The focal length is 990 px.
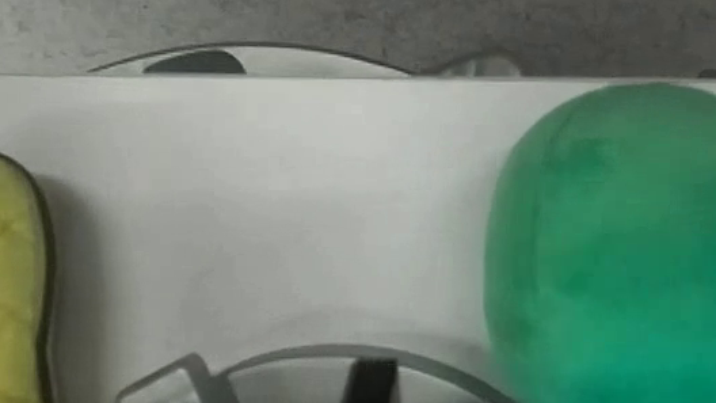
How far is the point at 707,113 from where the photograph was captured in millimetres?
204

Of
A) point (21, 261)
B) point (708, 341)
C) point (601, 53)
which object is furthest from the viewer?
point (601, 53)

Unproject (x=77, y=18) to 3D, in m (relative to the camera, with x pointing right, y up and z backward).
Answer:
(-0.191, 0.125, -0.744)

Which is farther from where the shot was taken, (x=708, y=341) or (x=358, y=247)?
(x=358, y=247)

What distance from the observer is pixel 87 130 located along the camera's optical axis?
26.0cm

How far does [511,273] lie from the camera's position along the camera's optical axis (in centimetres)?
21.1

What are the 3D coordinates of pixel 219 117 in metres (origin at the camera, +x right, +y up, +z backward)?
(-0.033, 0.020, -0.252)

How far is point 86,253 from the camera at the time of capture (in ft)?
0.839

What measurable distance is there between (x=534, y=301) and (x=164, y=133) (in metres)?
0.104

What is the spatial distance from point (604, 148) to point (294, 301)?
0.280 ft

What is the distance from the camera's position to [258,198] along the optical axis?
0.249m

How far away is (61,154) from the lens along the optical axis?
26.0cm

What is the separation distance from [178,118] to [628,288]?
121 mm

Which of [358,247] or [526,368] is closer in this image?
[526,368]

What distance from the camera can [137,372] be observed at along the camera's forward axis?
25.1cm

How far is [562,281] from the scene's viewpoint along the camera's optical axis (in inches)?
7.85

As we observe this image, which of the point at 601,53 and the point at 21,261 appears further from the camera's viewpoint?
the point at 601,53

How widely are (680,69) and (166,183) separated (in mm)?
494

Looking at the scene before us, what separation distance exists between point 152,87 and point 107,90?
1.1 cm

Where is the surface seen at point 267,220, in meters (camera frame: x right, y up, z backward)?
(-0.021, -0.005, -0.248)

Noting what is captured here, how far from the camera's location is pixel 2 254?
0.223m

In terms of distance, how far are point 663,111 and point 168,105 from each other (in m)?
0.121

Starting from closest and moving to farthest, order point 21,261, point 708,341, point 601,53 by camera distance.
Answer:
point 708,341
point 21,261
point 601,53
